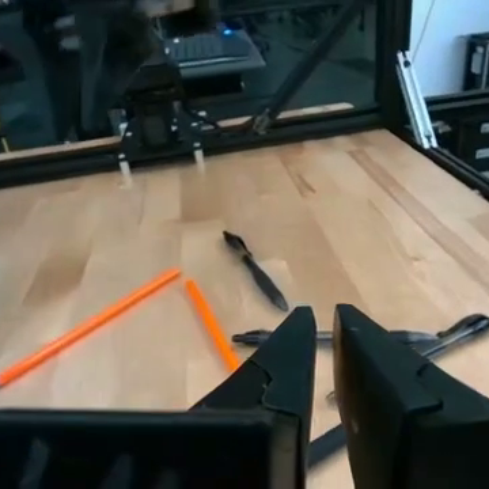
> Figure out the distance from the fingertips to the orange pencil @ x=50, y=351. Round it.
29 cm
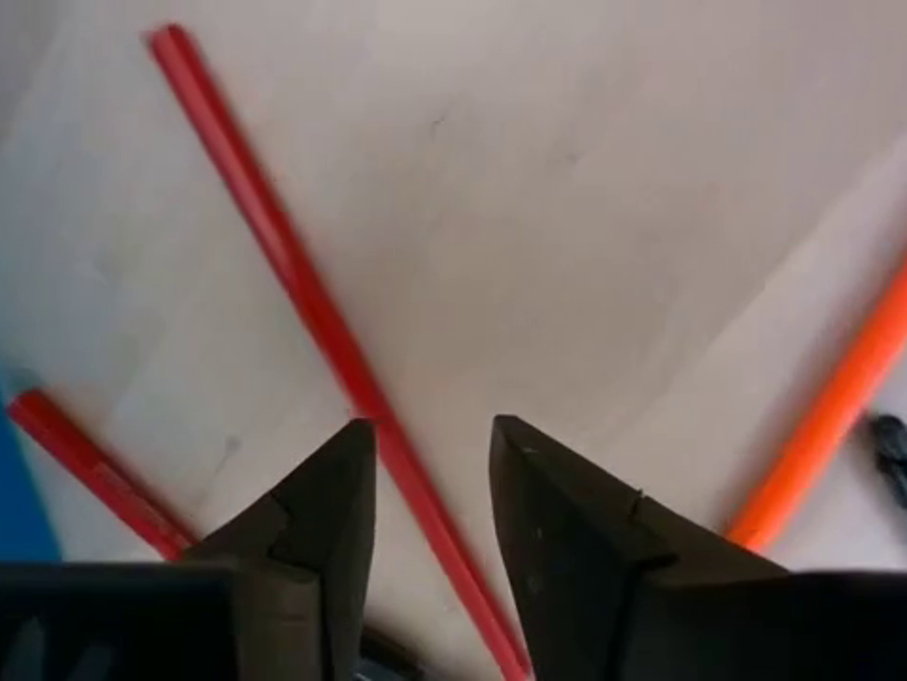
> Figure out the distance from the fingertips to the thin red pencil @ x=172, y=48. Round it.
9 cm
